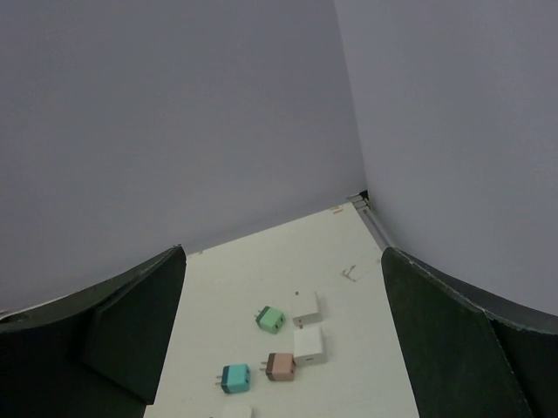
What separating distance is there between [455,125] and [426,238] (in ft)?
0.912

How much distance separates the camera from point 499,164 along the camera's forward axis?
39.1 cm

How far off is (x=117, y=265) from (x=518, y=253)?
981mm

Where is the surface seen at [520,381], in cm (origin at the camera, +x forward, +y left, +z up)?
(6.3, -4.3, -3.1)

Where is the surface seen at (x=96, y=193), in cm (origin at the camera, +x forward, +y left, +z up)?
(87.3, 48.6, 5.3)

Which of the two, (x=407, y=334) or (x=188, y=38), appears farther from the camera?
(x=188, y=38)

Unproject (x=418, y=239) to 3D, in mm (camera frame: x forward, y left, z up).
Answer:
(716, -276, -53)

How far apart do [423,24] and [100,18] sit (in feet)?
2.006

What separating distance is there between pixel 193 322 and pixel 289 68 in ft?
2.027

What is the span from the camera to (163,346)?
12.5cm

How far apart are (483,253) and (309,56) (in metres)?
0.561

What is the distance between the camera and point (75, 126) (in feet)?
2.550

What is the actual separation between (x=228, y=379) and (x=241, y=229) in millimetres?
476

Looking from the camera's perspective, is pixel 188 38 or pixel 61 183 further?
pixel 61 183

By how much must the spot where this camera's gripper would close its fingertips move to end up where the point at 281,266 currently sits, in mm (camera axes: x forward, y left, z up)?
(693, 11, -108)

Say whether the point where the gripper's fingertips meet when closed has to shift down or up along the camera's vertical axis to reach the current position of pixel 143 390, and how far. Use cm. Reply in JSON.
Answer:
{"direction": "down", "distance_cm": 3.8}

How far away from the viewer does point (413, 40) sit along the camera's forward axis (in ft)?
1.605

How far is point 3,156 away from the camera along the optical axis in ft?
2.584

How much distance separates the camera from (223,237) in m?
1.007

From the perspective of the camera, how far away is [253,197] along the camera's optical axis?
95.3 centimetres

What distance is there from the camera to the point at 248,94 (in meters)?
0.803

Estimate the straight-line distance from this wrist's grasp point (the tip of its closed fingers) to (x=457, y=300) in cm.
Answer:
7.7

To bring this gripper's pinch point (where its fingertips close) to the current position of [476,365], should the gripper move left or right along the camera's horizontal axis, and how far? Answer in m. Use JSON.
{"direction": "right", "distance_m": 0.044}

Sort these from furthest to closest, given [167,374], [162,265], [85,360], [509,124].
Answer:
1. [167,374]
2. [509,124]
3. [162,265]
4. [85,360]

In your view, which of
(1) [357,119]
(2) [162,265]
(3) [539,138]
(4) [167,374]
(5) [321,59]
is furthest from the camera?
(1) [357,119]

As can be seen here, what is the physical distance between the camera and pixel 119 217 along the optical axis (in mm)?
919

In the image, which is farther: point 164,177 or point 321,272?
point 164,177
